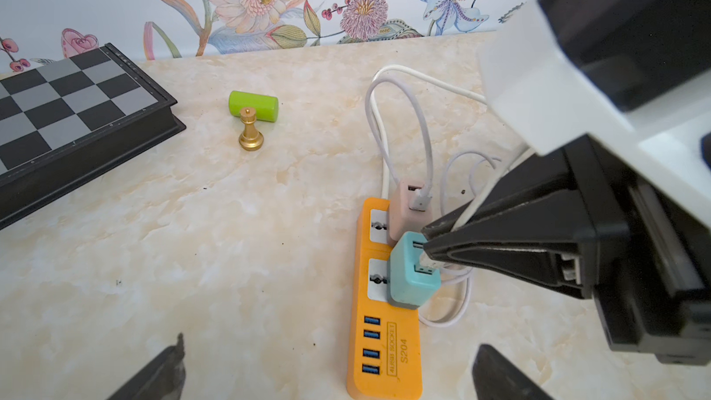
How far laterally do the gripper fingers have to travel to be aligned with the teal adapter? Right: 5.7 cm
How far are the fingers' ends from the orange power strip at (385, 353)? Approximately 13.3 cm
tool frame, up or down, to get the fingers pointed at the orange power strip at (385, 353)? Down
